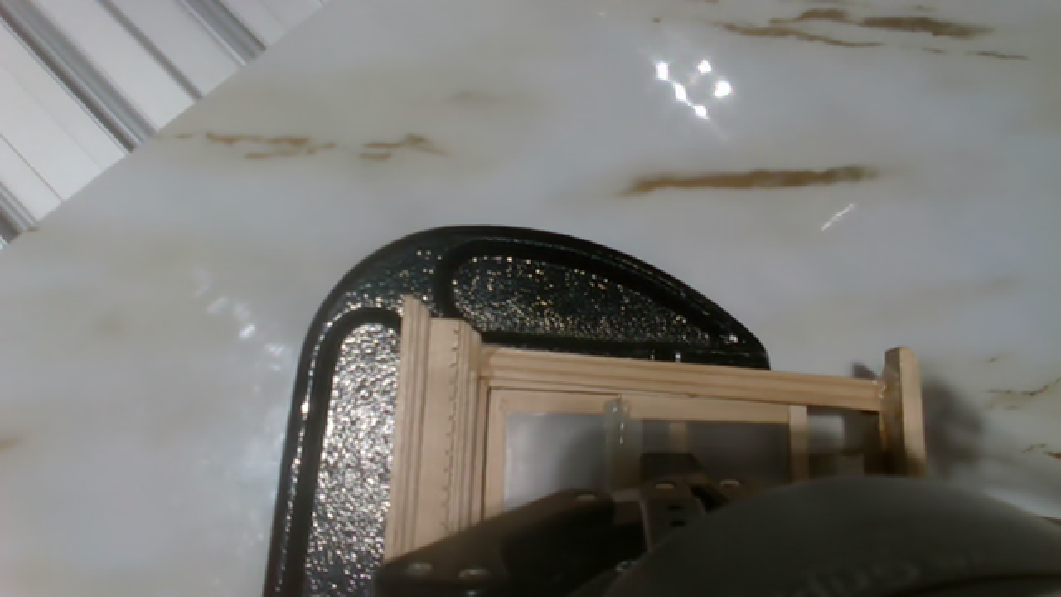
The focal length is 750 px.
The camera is 236 millimeters above the tabletop.
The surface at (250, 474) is 0 millimeters above the tabletop.
